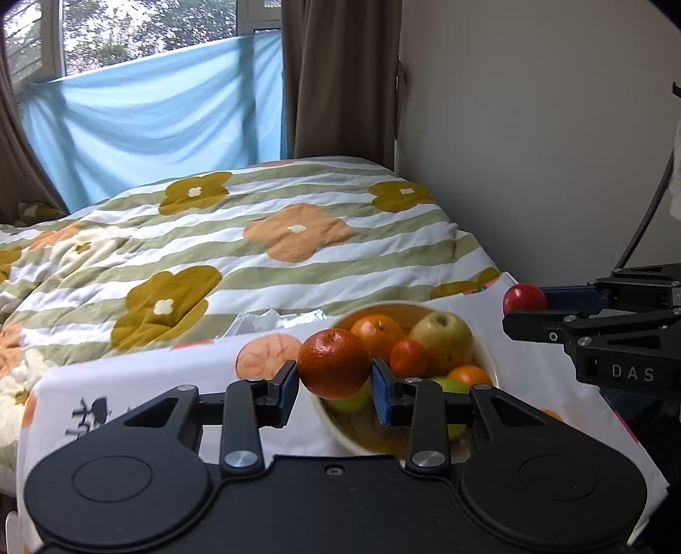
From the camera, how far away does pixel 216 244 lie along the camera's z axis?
2.627 ft

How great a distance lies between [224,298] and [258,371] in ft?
1.177

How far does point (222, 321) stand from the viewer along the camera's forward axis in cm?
60.0

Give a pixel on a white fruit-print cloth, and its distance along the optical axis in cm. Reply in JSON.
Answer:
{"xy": [141, 383], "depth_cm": 30.8}

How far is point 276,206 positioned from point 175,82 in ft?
2.813

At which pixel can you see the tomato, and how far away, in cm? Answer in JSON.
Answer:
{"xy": [525, 299], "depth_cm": 16.8}

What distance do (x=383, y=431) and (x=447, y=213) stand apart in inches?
43.21

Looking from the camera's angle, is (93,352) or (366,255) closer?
(93,352)

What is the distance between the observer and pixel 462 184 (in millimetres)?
1052

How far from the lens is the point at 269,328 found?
1.813ft

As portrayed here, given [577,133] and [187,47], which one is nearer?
[577,133]

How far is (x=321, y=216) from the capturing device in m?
0.919

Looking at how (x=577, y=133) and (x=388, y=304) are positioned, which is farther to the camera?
(x=577, y=133)

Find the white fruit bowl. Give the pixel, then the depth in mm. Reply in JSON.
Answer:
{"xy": [330, 419], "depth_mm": 263}

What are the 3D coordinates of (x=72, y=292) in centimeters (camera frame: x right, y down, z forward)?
(-74.7, -0.9, 67.2)

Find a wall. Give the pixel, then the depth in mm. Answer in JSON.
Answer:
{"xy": [531, 149], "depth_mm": 715}

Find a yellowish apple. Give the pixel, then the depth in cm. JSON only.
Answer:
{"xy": [442, 341], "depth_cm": 29.5}

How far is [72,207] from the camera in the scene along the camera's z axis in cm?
116.5

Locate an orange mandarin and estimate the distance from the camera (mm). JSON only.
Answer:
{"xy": [333, 362], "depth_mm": 136}

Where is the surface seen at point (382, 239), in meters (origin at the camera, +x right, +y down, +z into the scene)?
(0.128, -0.152, 0.850)

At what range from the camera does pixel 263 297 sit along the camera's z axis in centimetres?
66.7

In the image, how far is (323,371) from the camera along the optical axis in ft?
0.446

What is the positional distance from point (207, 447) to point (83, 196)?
1.592m
